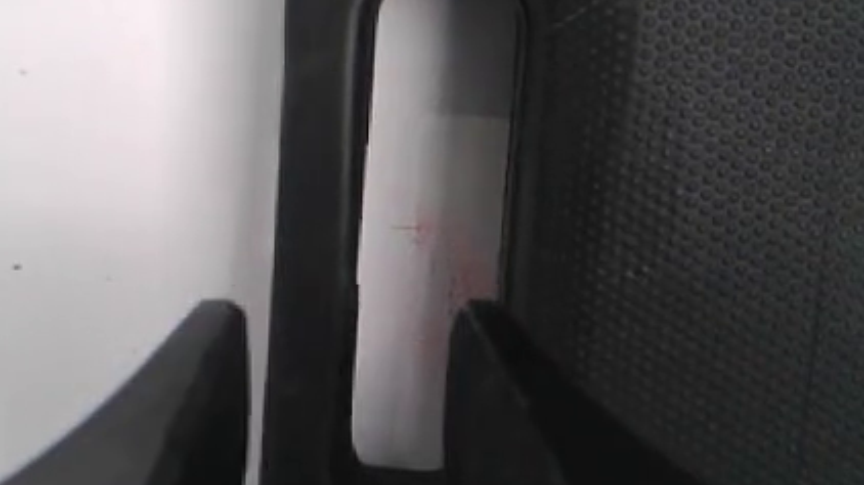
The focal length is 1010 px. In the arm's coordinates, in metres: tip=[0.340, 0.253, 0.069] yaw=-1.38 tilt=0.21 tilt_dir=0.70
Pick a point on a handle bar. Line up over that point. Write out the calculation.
Handle bar: pixel (310, 164)
Going straight down, the gripper lands at: (367, 302)
Error right in the picture ≈ -0.010 m
Error up in the picture ≈ 0.023 m
Picture right, in the arm's axes = (cos(yaw), sin(yaw)) = (cos(-1.38), sin(-1.38)) = (0.190, -0.982)
Picture up, in the arm's axes = (-sin(yaw), cos(yaw)) = (0.982, 0.190)
Move = error right * picture right + error up * picture up = -0.010 * (0.190, -0.982) + 0.023 * (0.982, 0.190) = (0.021, 0.014) m
Goal = tip + move = (0.340, 0.253) + (0.021, 0.014) = (0.361, 0.267) m
Length of the move = sqrt(0.021^2 + 0.014^2) = 0.025 m
Lined up before moving (within 0.02 m)? 0.025 >= 0.02, so no
